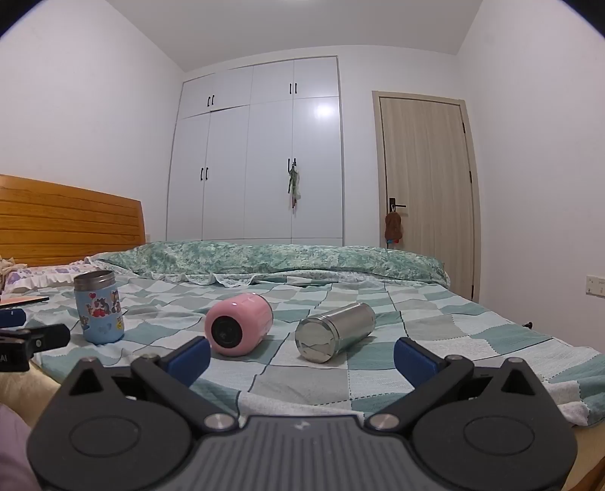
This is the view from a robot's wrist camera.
[request] With the camera turned upside down around its lens axis, which side of the pink cup seen at x=239, y=324 would the steel cup seen at x=335, y=332 be on, left or right?
[reply] Left.
[request] In image terms, which way, left or right, should the gripper shift to go from the pink cup seen at x=239, y=324 over to the steel cup seen at x=335, y=332?
[reply] Right.
